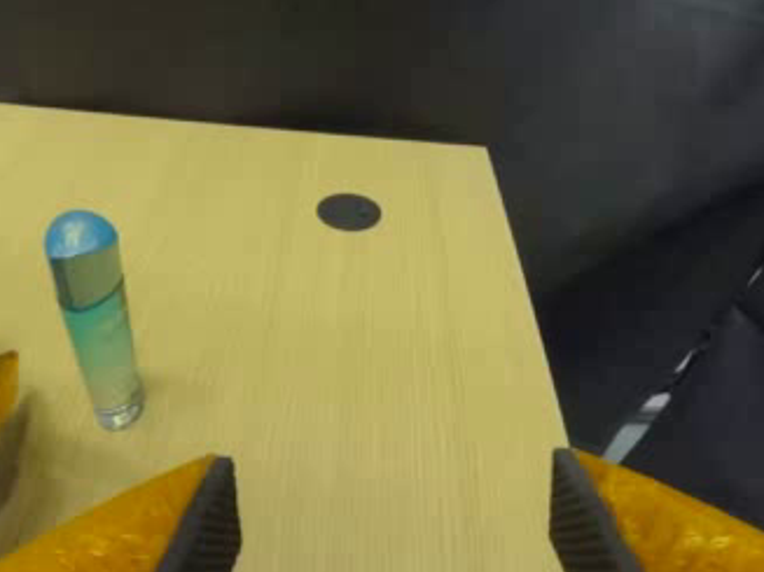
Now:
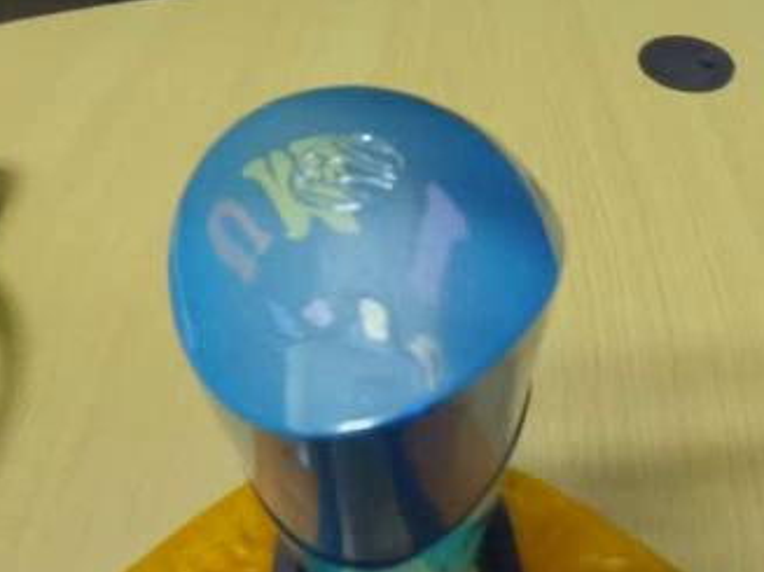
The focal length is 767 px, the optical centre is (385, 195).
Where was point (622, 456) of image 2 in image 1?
[208, 428]
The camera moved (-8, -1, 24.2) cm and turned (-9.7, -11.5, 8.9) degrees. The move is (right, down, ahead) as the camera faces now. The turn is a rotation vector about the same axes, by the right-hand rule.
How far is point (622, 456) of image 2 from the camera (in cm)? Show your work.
Match in image 1: (208, 428)
Lens distortion: too large to triangulate
Depth by eye ≈ 24.8 cm
